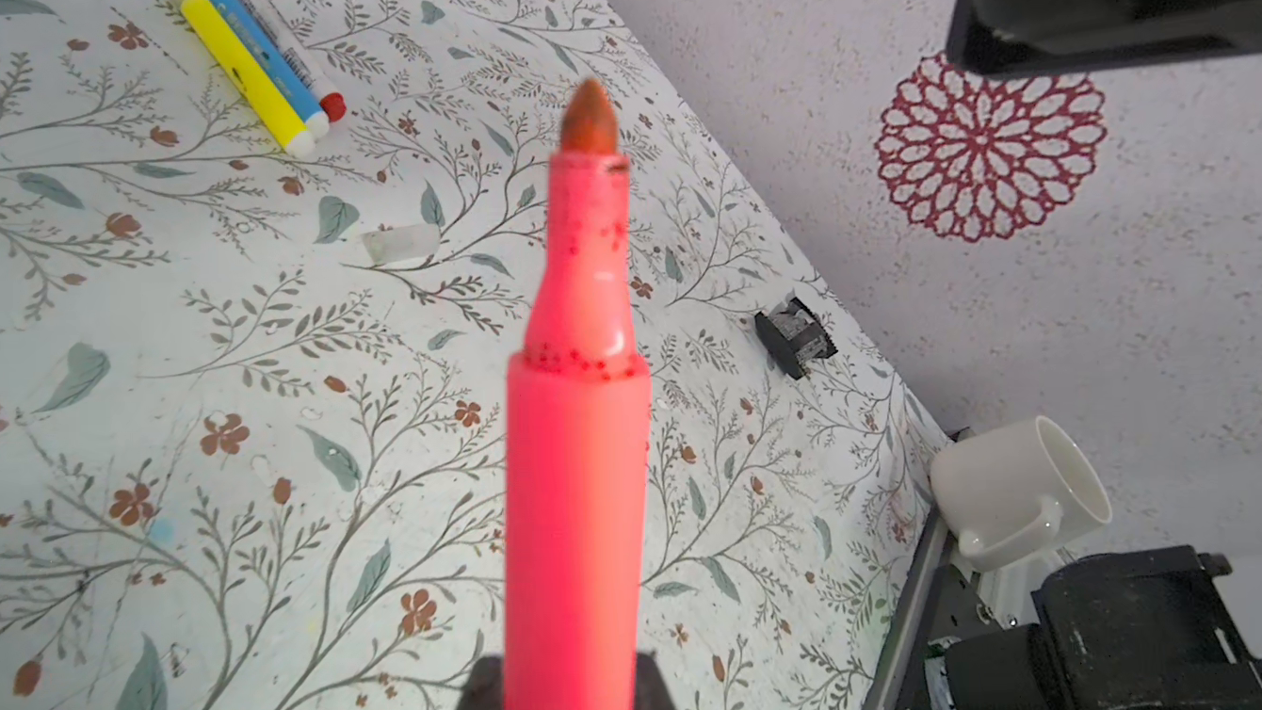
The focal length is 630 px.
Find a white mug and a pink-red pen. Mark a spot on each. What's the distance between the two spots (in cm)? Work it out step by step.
White mug: at (1019, 492), depth ≈ 45.6 cm
Pink-red pen: at (578, 455), depth ≈ 6.3 cm
Gap across the image ≈ 33.9 cm
Depth gap = 45.6 − 6.3 = 39.3 cm
Total distance = √(gap across the image² + depth gap²) = √(33.9² + 39.3²) = 51.9 cm
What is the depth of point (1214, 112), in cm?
46.4
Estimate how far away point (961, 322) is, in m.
0.603
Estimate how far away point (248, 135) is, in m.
0.317
